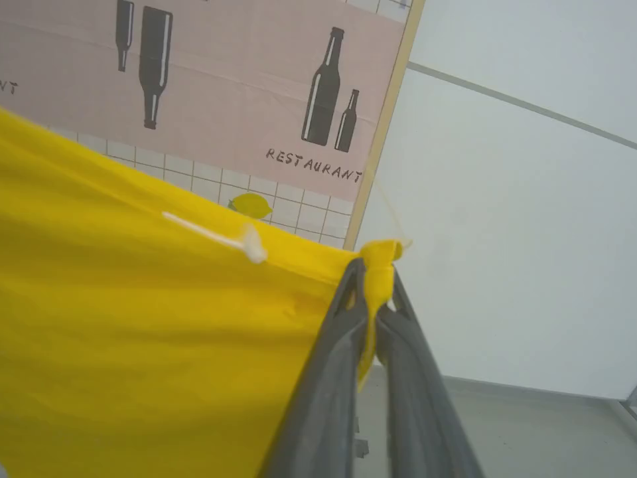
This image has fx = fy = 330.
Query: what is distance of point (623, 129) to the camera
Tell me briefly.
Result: Point (623, 129) lies at roughly 687 mm from the camera.
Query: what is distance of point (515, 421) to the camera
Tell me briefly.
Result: Point (515, 421) lies at roughly 980 mm from the camera.
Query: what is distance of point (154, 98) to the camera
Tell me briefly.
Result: Point (154, 98) lies at roughly 563 mm from the camera.
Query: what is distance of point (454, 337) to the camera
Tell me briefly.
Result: Point (454, 337) lies at roughly 918 mm from the camera.
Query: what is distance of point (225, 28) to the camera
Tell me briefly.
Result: Point (225, 28) lies at roughly 523 mm from the camera.
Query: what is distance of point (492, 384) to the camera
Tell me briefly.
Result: Point (492, 384) lies at roughly 988 mm from the camera.
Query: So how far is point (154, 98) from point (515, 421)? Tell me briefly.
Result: Between point (154, 98) and point (515, 421), the distance is 1298 mm.
